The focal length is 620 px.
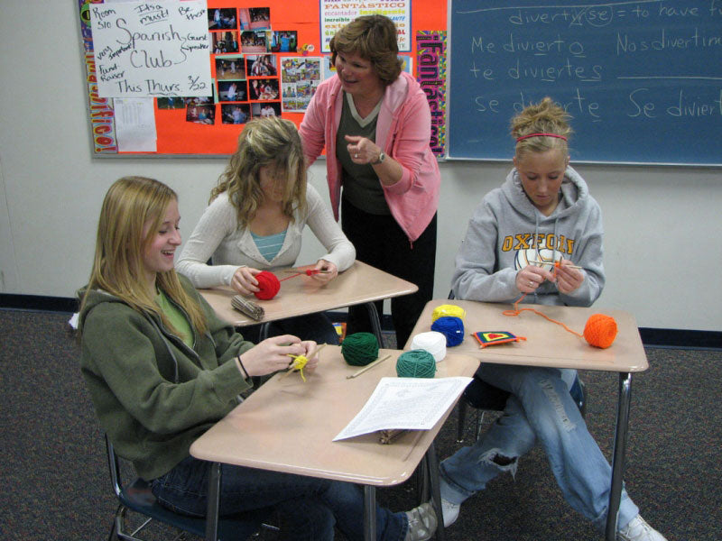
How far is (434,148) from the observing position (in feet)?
10.3

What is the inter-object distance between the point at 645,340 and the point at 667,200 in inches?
28.9

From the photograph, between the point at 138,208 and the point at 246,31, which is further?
the point at 246,31

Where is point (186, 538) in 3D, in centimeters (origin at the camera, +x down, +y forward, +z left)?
(79, 184, 52)

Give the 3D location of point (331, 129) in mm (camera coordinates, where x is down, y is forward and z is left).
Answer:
(-539, 2383, 112)

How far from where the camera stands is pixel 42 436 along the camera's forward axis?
2.42m

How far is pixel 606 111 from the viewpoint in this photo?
2.91m

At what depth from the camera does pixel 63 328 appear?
358cm

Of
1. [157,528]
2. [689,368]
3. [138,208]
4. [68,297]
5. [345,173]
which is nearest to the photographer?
[138,208]

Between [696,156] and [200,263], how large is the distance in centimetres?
233

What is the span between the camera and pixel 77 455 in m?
2.30

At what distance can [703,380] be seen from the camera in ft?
9.32

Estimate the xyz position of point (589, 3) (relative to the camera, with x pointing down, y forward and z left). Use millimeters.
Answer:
(-1194, 2787, -1021)

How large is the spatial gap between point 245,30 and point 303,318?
177 cm

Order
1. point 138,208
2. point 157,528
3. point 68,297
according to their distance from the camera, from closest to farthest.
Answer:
point 138,208 → point 157,528 → point 68,297

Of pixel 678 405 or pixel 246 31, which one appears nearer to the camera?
pixel 678 405

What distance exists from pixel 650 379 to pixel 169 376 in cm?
232

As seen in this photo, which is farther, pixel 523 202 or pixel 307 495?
pixel 523 202

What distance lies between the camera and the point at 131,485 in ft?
4.57

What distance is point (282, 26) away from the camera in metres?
3.13

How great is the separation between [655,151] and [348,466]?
251cm

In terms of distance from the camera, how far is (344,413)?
1.24 meters

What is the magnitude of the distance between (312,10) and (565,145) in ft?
5.75
